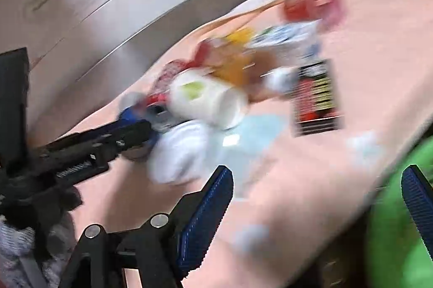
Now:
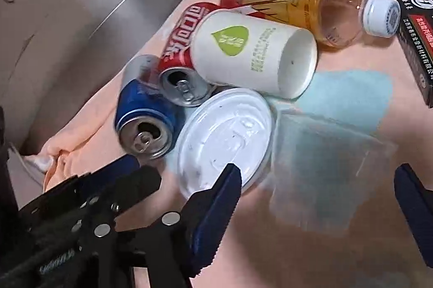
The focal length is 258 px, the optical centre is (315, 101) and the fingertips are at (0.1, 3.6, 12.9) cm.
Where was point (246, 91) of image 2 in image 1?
[198, 123]
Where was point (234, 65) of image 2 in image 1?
[193, 106]
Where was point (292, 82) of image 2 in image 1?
[226, 120]
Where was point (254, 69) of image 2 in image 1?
[204, 110]
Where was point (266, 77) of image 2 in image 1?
[210, 115]
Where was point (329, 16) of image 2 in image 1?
[252, 79]
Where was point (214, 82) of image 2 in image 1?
[180, 117]
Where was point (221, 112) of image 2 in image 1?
[182, 136]
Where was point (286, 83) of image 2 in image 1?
[222, 120]
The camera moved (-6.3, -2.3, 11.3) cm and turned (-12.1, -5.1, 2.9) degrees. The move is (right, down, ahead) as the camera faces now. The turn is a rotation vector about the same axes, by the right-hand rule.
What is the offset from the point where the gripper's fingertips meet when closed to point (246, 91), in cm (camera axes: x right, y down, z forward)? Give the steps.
In image 1: (198, 123)
Lens distortion: too large to triangulate
Depth: about 19.3 cm
Right of the camera = (x - centre x) * depth / focal length = (246 - 315) * 19.3 / 258 = -5.2 cm
Down from the camera = (y - centre y) * depth / focal length = (91 - 101) * 19.3 / 258 = -0.7 cm
From the fingertips = (right, down, depth) - fingertips = (-5.2, -0.7, 19.3) - (0.1, 3.6, 12.9) = (-5.3, -4.3, 6.4) cm
Between the fingers? no
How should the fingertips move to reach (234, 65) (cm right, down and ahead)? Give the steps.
In image 1: (193, 106)
Lens distortion: too large to triangulate
Depth: about 17.6 cm
Right of the camera: about -5.8 cm
Down from the camera: about -2.6 cm
From the fingertips = (right, down, depth) - fingertips = (-5.8, -2.6, 17.6) - (0.1, 3.6, 12.9) = (-5.9, -6.2, 4.7) cm
Between the fingers? no
